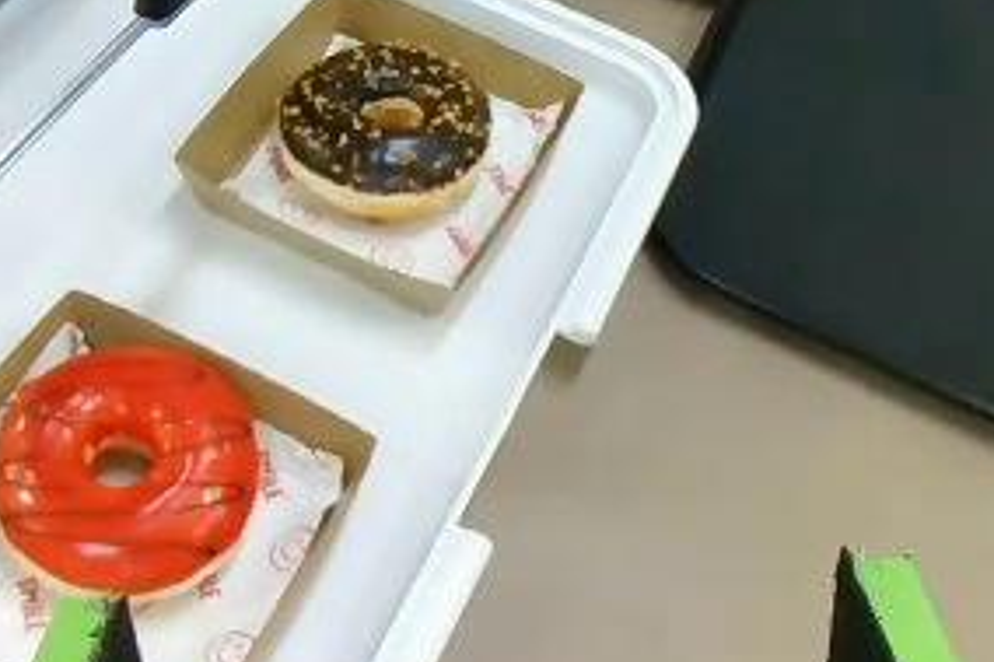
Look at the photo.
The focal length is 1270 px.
Relative to the red donut seen at [155, 415], is the camera's pointing error a rightward one?
a. no
b. yes
=> b.
Switching this landscape shot to portrait by rotating it 90 degrees to the left, is the chocolate crumb donut seen at [383, 127] below or above the red donut seen at [155, 415]?
a. below
b. above
=> b.
